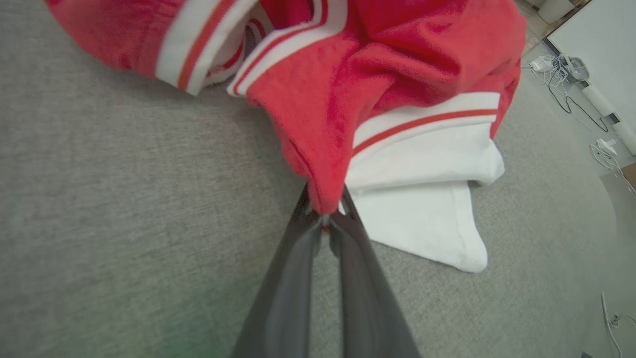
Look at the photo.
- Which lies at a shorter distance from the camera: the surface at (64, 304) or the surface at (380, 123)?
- the surface at (64, 304)
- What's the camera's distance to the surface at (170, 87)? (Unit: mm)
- approx. 108 millimeters
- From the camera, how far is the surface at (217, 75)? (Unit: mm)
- approx. 110 millimeters
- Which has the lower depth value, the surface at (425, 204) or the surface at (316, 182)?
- the surface at (316, 182)
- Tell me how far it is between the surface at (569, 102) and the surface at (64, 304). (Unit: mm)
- approx. 2831 millimeters
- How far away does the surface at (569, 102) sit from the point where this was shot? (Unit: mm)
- approx. 1864 millimeters
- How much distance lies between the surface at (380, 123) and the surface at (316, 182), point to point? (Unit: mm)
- approx. 61 millimeters
